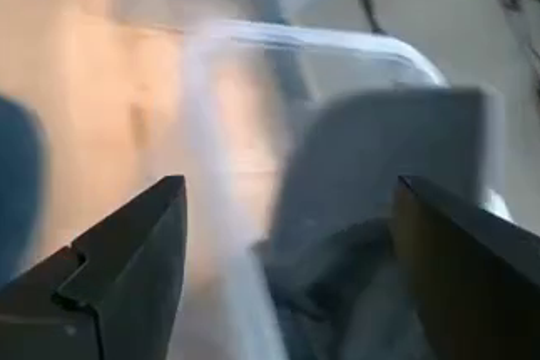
> I need to center on the grey hat near (373, 186). Shift left or right?
right
> What forward distance along the tool axis separates the fingertips from the grey hat near (373, 186) (mm)?
194
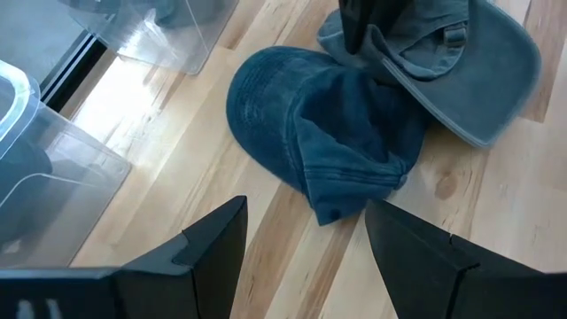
> I need to center on the blue hat near (328, 141). Shift left or right?
right
> What forward distance along the tool axis separates the fingertips from the blue hat near (328, 141) (mm)?
160
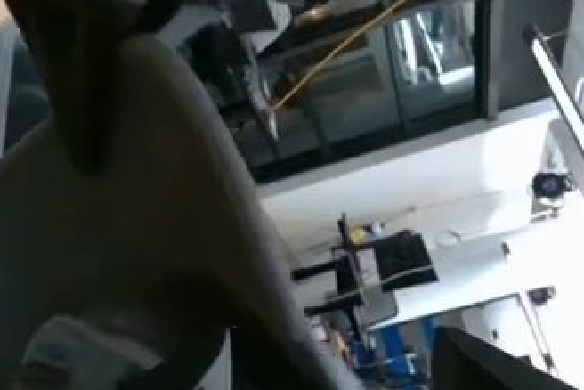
> I need to center on the grey hat near (134, 234). Shift left or right?
left
> What forward distance along the tool axis separates the fingertips from the grey hat near (134, 234) (mm)?
95
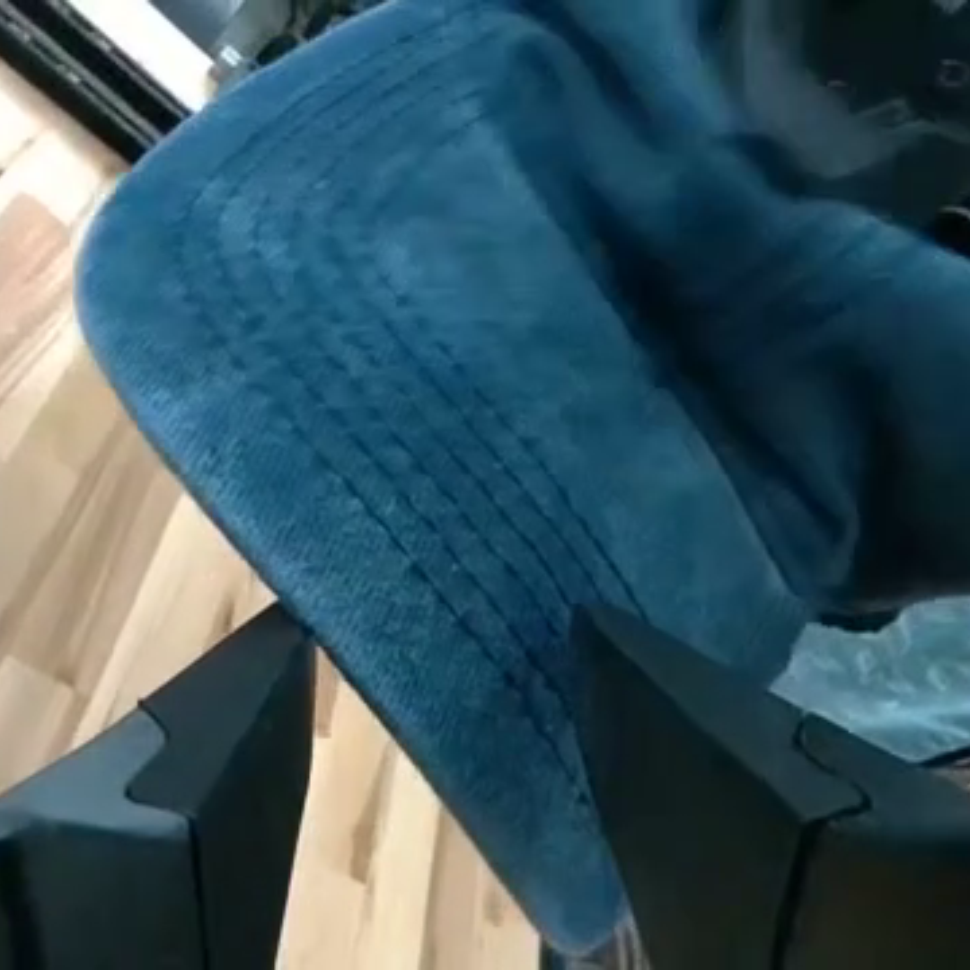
> What forward distance along the tool axis separates the fingertips from the stitched brim near (402, 486) (mm)?
8
